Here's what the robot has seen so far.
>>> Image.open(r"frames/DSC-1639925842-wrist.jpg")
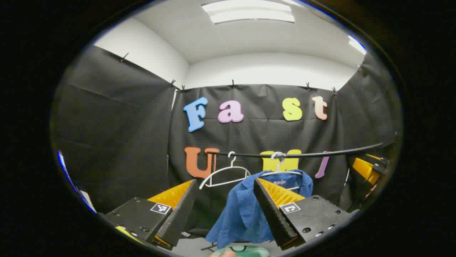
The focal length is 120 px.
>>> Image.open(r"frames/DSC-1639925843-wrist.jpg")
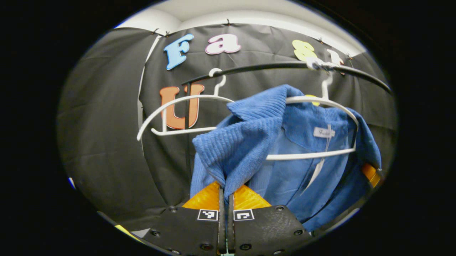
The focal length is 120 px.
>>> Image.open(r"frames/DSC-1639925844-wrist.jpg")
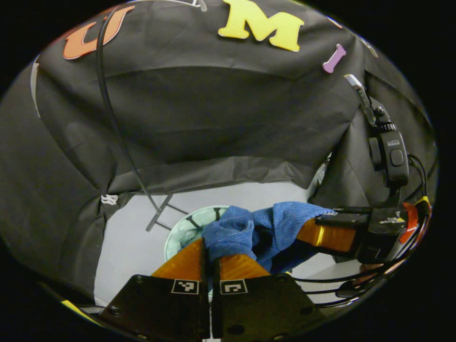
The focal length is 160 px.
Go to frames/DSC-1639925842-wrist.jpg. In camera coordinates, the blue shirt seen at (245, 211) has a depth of 31.2 cm.
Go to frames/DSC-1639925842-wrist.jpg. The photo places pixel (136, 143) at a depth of 63.1 cm.
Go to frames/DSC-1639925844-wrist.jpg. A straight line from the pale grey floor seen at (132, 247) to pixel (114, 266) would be 28.4 cm long.
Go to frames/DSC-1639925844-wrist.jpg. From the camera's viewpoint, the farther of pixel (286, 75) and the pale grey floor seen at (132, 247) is the pale grey floor seen at (132, 247).
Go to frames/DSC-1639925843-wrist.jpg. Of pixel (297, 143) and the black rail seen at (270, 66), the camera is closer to pixel (297, 143).
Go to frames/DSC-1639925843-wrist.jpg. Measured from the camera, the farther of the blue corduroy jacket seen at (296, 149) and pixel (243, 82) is pixel (243, 82).
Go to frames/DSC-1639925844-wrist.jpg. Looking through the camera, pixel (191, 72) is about 43.9 cm away.
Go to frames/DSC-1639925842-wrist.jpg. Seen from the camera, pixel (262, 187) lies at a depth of 11.8 cm.
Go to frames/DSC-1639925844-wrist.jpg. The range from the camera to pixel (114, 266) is 66.5 cm.
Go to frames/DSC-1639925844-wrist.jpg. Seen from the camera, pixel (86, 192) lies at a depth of 63.1 cm.
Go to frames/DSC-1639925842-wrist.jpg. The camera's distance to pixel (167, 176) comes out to 88.4 cm.
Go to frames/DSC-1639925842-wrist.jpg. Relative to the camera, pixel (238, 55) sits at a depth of 198.1 cm.
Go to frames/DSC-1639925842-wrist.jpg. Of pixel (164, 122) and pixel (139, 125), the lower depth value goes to pixel (139, 125).
